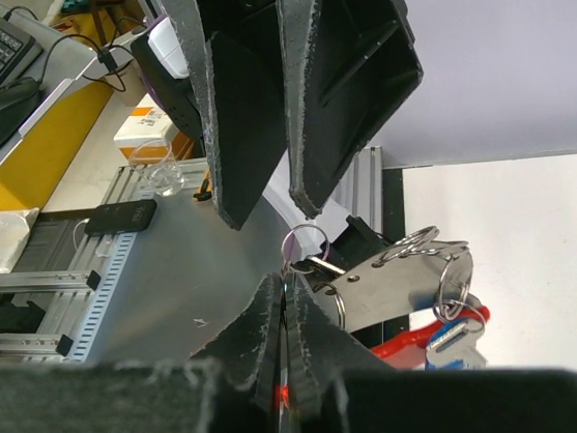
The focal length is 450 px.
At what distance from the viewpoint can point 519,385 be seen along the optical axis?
0.032 metres

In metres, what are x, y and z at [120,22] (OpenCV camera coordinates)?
(-1.044, -1.207, 2.790)

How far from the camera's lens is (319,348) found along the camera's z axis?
8.3 cm

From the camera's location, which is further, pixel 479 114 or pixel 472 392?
pixel 479 114

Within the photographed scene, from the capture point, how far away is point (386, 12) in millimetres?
166

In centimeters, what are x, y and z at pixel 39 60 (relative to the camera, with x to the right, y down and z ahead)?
(-29.5, -18.4, 52.9)

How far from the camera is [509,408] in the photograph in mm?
31

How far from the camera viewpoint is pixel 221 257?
76.8 centimetres

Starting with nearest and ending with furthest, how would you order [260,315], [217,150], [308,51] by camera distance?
[260,315]
[308,51]
[217,150]

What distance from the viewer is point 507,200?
2.286ft

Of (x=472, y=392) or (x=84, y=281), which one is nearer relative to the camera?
(x=472, y=392)

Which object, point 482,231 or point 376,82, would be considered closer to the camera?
point 376,82

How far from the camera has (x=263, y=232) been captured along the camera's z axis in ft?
2.561

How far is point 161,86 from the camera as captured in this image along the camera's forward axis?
1.640 ft

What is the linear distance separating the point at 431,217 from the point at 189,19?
0.603m

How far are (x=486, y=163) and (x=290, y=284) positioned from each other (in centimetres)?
72.0

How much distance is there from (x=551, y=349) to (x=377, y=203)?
0.332 metres

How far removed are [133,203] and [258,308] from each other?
85.3cm

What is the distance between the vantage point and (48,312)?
794 mm

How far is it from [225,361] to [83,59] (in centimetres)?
51.4

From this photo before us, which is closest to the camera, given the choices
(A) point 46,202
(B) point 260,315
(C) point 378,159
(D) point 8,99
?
(B) point 260,315

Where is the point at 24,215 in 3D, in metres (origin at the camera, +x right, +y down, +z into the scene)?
(-1.357, -0.002, 2.282)

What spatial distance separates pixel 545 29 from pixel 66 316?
88.3cm
